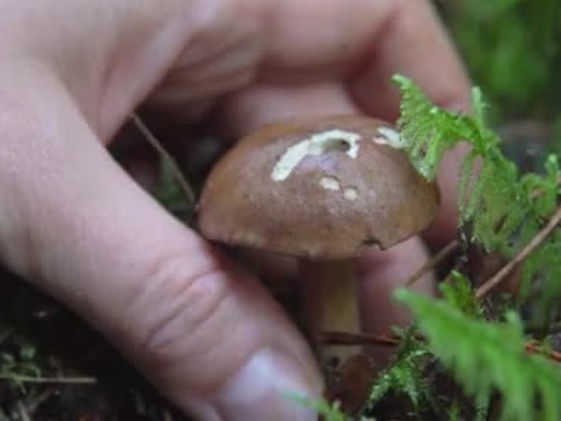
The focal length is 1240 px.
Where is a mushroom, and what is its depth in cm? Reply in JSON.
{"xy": [319, 208], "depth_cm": 22.1}
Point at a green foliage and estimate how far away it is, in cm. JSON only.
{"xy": [478, 183], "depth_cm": 22.9}
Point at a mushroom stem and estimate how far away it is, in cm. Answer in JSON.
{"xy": [329, 304], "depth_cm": 25.9}
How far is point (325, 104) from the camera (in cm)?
32.1
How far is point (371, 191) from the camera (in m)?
0.224
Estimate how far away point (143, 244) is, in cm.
22.6
